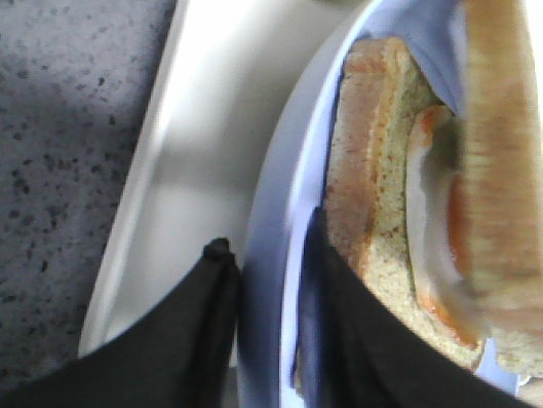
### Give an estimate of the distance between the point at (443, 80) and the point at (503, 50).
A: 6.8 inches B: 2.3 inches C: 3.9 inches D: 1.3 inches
D

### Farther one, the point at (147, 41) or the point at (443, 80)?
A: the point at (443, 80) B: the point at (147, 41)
A

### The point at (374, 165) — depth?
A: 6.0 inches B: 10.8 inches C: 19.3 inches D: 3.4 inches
A

